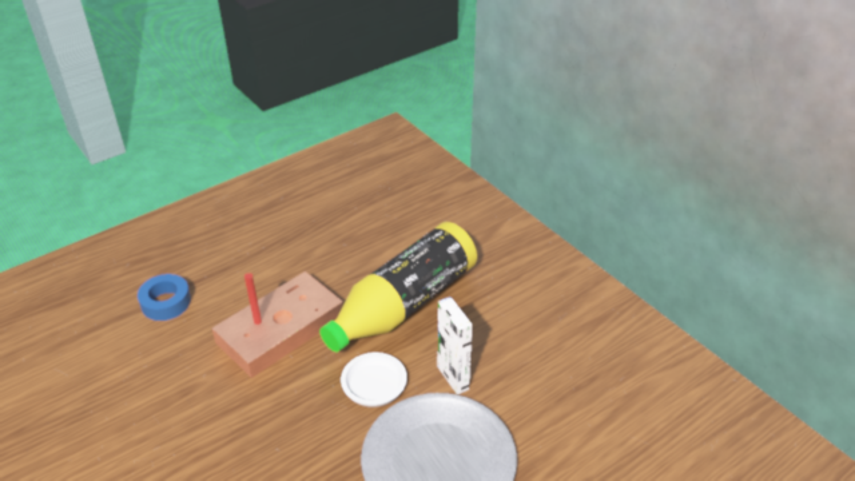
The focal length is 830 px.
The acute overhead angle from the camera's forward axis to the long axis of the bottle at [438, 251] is 43°.
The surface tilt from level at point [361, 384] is 0°.
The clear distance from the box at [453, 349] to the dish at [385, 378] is 37 millimetres.
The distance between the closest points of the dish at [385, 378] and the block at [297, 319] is 63 millimetres.
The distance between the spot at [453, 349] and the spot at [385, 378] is 90 millimetres.
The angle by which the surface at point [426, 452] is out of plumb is 90°.
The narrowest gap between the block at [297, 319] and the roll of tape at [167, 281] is 63 millimetres.
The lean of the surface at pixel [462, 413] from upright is 69°.
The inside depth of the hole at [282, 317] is 8 millimetres.
